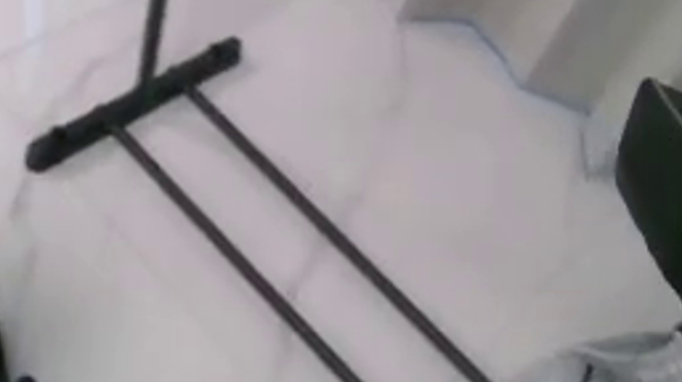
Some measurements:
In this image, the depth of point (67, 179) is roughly 119.3 cm.
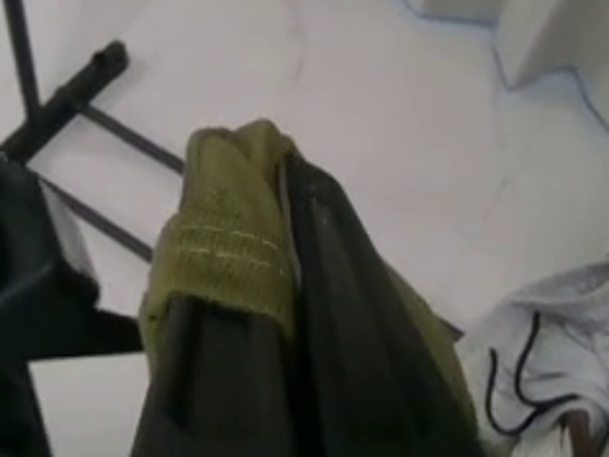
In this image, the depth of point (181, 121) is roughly 125.5 cm.
